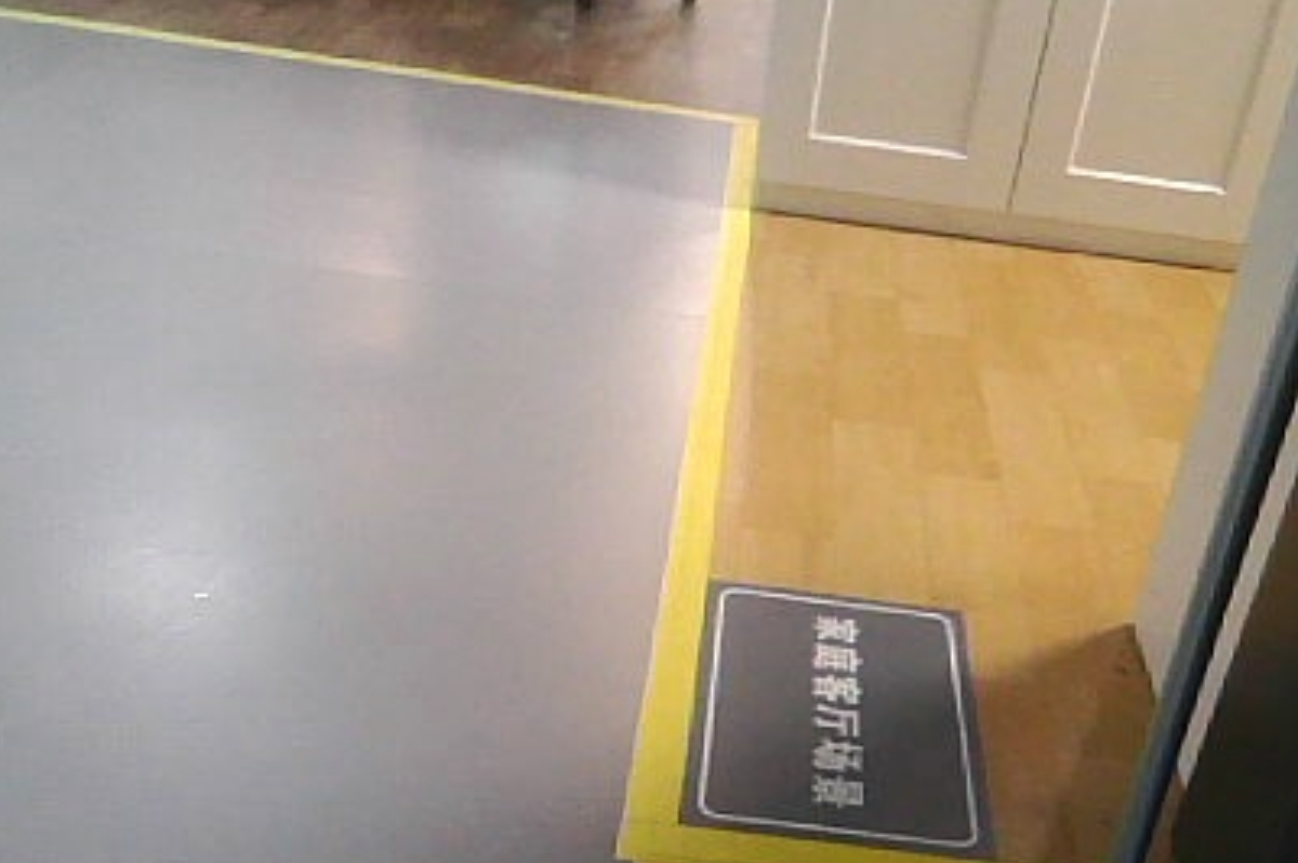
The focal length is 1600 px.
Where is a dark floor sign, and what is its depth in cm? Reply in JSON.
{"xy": [835, 715], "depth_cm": 171.0}
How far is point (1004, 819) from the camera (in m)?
1.59
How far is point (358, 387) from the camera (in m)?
2.25
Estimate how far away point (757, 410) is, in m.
2.34
